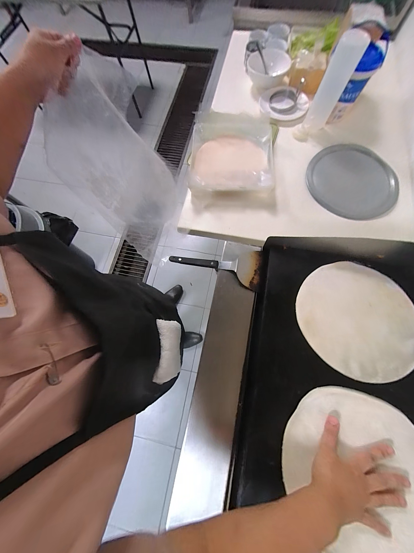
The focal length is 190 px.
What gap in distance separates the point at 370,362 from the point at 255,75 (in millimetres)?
1166

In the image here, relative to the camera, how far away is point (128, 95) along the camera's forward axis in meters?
2.026

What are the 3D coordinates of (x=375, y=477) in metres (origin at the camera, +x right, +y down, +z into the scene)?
(0.287, 0.342, 0.323)

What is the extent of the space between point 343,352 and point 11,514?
490 millimetres

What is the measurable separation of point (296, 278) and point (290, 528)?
1.293 ft

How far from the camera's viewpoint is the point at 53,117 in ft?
1.137

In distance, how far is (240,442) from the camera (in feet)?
1.193

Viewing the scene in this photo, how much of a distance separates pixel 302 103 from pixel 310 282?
860 mm

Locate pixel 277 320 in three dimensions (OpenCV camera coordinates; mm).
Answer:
(157, 98, 424)

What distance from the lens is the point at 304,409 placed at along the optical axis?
36.5cm

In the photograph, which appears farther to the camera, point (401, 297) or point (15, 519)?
point (401, 297)

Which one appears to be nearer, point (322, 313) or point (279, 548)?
point (279, 548)

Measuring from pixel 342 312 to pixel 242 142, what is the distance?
717 millimetres

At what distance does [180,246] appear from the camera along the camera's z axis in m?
0.738

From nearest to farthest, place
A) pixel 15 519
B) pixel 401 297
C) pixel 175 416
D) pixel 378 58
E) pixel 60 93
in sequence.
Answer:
pixel 15 519 → pixel 60 93 → pixel 401 297 → pixel 378 58 → pixel 175 416

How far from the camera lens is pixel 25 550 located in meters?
0.113

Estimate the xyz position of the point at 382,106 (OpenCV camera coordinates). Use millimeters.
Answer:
(742, -718, 804)

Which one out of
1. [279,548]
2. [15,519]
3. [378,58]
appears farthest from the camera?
[378,58]

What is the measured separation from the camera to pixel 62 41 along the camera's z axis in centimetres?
31.5

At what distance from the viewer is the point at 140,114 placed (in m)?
2.137

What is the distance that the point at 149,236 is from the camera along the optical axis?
473mm

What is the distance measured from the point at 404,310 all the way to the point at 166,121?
8.115 feet

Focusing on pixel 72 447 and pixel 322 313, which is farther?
pixel 322 313
